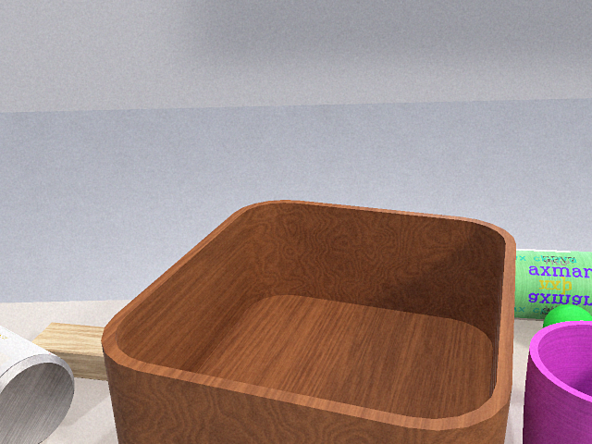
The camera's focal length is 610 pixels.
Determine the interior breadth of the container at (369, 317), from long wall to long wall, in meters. 0.213 metres
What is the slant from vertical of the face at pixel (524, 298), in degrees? 5 degrees
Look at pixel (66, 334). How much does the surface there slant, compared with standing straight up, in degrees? 90 degrees
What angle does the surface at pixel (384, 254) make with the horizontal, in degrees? 90 degrees
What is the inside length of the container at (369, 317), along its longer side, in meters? 0.246 metres
